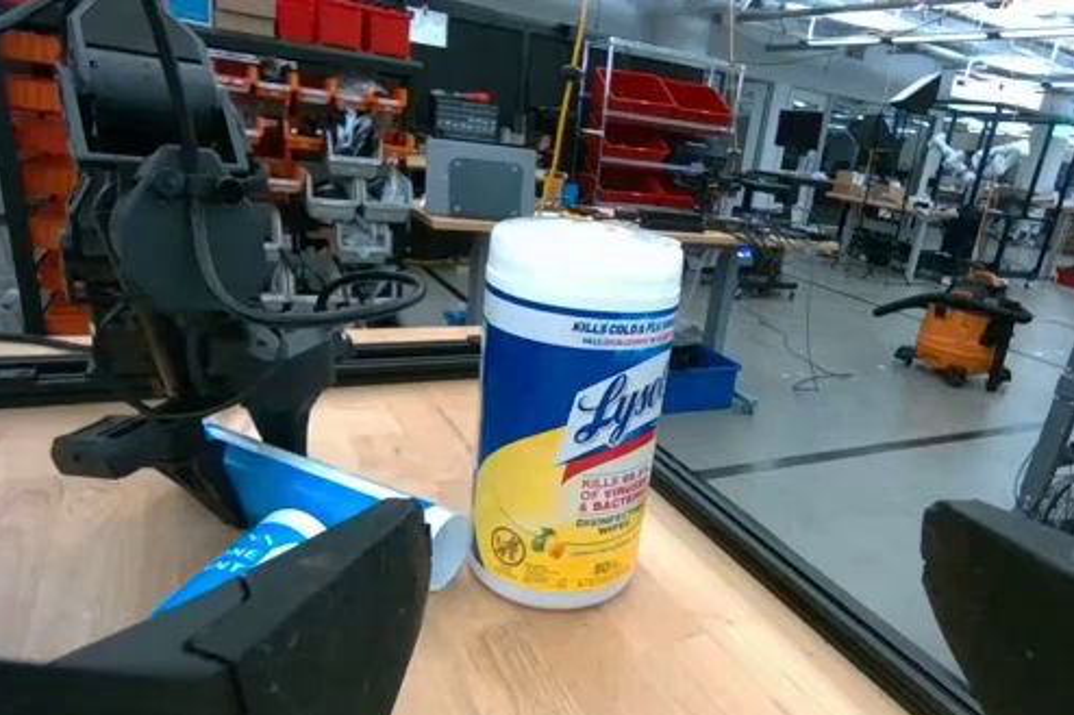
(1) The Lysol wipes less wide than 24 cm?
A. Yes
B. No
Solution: A.
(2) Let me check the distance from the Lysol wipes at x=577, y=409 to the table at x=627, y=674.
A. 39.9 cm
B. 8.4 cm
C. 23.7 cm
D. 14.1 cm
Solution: D.
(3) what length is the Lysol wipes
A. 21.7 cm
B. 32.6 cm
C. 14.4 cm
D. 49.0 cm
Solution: A.
